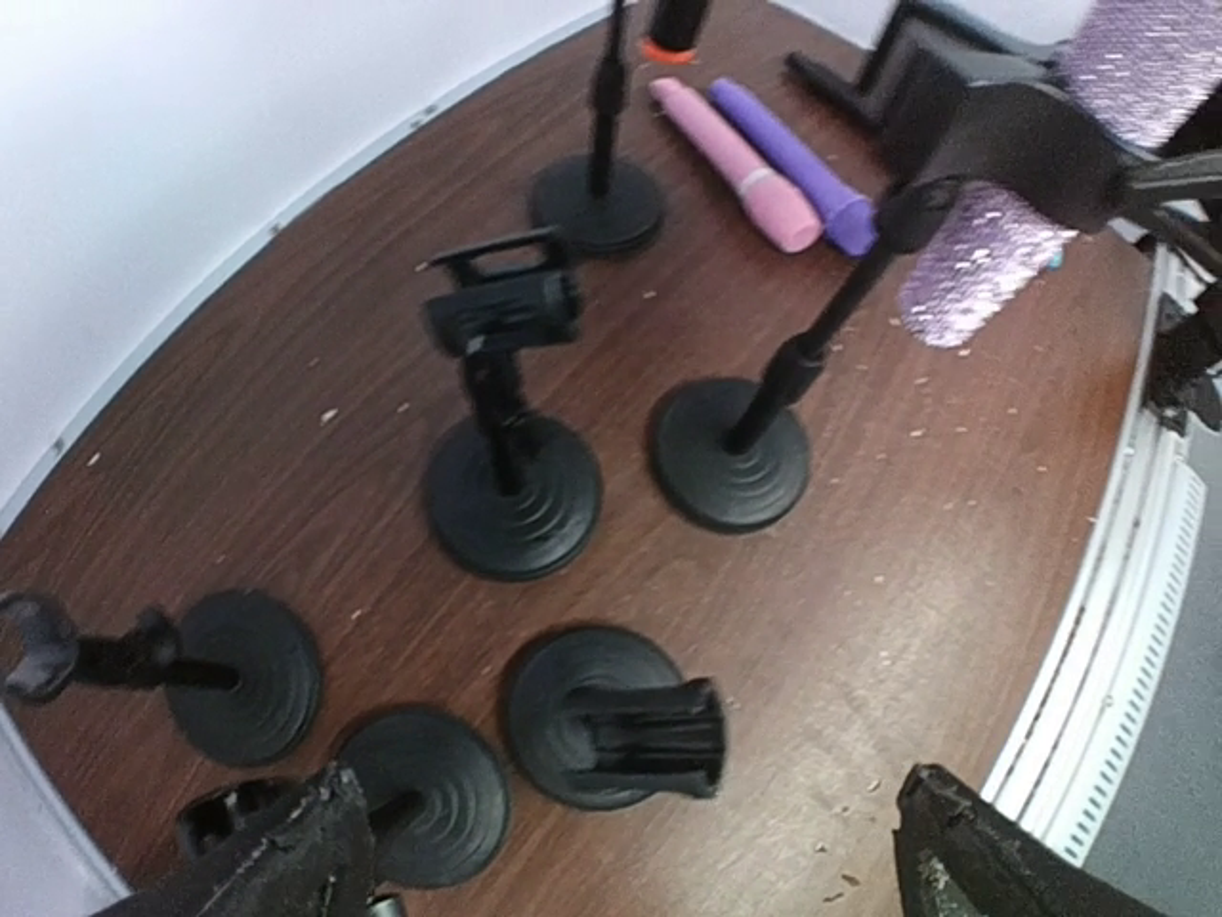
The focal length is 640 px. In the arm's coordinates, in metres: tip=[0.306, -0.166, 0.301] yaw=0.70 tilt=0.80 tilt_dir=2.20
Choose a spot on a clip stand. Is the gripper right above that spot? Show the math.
Clip stand: pixel (608, 730)
Going straight down, the gripper lands at: (612, 768)
Offset right in the picture ≈ -0.001 m
Offset up in the picture ≈ 0.011 m
Picture right, in the arm's axes = (cos(yaw), sin(yaw)) = (cos(0.70), sin(0.70)) = (0.765, 0.644)
Picture up, in the arm's axes = (-sin(yaw), cos(yaw)) = (-0.644, 0.765)
Move = offset right × picture right + offset up × picture up = -0.001 × (0.765, 0.644) + 0.011 × (-0.644, 0.765) = (-0.008, 0.008) m
Goal = tip + move = (0.306, -0.166) + (-0.008, 0.008) = (0.298, -0.158) m
Distance to move = √((-0.008)² + 0.008²) = 0.011 m
Lined up (within 0.02 m)? 0.011 < 0.02, so yes
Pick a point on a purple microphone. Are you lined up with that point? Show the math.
Purple microphone: pixel (1121, 71)
Going straight down, the gripper lands at: (612, 768)
Offset right in the picture ≈ 0.126 m
Offset up in the picture ≈ 0.157 m
Picture right, in the arm's axes = (cos(yaw), sin(yaw)) = (cos(0.70), sin(0.70)) = (0.765, 0.644)
Picture up, in the arm's axes = (-sin(yaw), cos(yaw)) = (-0.644, 0.765)
Move = offset right × picture right + offset up × picture up = 0.126 × (0.765, 0.644) + 0.157 × (-0.644, 0.765) = (-0.005, 0.201) m
Goal = tip + move = (0.306, -0.166) + (-0.005, 0.201) = (0.301, 0.035) m
Distance to move = √((-0.005)² + 0.201²) = 0.201 m
Lined up (within 0.02 m)? 0.201 ≥ 0.02, so no
